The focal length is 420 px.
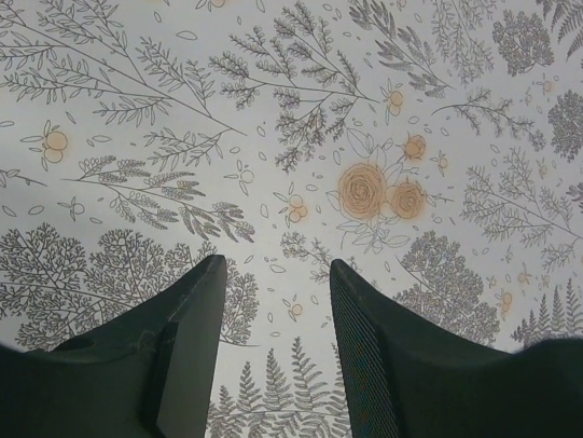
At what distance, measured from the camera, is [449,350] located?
71mm

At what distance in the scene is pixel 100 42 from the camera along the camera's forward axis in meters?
0.219

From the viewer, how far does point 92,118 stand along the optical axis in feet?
0.722

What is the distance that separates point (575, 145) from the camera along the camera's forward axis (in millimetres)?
391

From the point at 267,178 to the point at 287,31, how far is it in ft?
0.303

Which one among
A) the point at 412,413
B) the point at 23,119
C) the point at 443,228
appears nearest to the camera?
the point at 412,413

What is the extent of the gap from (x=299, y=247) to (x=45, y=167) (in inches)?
6.07

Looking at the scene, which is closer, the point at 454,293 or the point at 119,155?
the point at 119,155

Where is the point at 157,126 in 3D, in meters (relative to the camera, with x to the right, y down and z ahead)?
(-0.075, -0.052, 0.235)

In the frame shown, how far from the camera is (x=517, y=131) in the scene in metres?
0.357

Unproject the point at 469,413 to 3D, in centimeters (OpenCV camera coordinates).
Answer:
(2.0, 2.1, 4.7)

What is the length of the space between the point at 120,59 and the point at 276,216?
127mm

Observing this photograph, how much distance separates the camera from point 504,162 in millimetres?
353

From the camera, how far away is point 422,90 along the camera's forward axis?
31.1cm

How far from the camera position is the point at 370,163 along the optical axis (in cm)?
29.7

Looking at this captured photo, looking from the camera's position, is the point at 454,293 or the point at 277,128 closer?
the point at 277,128

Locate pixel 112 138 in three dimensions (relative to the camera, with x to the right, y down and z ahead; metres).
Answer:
(-0.097, -0.044, 0.225)

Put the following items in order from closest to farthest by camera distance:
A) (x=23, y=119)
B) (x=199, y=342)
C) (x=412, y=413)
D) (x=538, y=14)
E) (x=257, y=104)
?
(x=412, y=413)
(x=199, y=342)
(x=23, y=119)
(x=257, y=104)
(x=538, y=14)

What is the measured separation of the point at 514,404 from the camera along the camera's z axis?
0.126ft

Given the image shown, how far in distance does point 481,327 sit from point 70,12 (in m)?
0.367

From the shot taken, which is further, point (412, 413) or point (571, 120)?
point (571, 120)

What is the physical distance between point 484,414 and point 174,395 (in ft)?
0.185

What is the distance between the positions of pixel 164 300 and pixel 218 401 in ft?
0.623
